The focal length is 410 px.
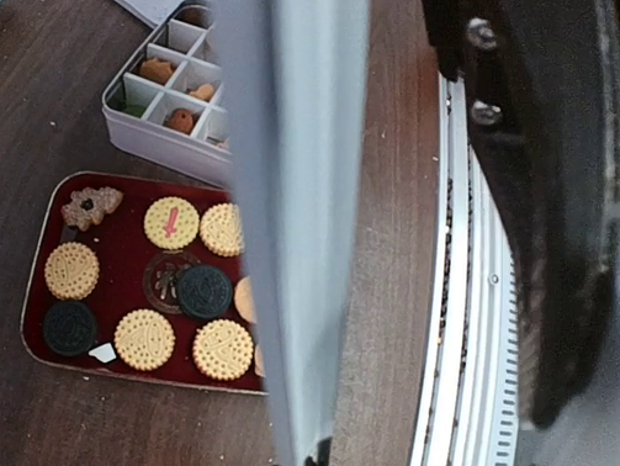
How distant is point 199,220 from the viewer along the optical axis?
13.84 inches

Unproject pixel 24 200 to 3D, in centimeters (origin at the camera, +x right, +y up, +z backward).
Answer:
(-26.1, 3.6, -31.9)

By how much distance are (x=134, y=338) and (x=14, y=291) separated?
121mm

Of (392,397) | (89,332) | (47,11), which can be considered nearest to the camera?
(89,332)

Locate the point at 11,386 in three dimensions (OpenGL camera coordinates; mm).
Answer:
(-243, -120, -260)

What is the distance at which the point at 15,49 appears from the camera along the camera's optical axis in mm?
374

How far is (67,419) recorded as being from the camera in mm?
265

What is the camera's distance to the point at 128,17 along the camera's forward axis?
0.430 m

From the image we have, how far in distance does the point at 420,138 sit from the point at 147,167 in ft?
1.004

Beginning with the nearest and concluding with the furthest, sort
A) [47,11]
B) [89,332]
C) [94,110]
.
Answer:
[89,332]
[94,110]
[47,11]

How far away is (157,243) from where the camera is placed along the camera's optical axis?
1.087 ft

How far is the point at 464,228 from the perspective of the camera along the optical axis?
44.1cm

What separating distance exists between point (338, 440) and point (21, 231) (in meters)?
0.335

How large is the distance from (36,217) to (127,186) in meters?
0.091

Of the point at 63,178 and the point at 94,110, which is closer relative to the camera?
the point at 63,178

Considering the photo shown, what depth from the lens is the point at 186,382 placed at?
30.2 centimetres

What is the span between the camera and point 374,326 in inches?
14.51

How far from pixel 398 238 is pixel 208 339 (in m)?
0.211

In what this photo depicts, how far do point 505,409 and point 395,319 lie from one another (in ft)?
0.524

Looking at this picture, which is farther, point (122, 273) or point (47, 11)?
point (47, 11)

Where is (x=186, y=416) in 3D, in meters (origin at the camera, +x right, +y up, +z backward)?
(-0.097, -0.143, -0.295)

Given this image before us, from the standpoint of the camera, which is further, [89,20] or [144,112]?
[89,20]

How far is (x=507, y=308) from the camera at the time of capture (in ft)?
1.365
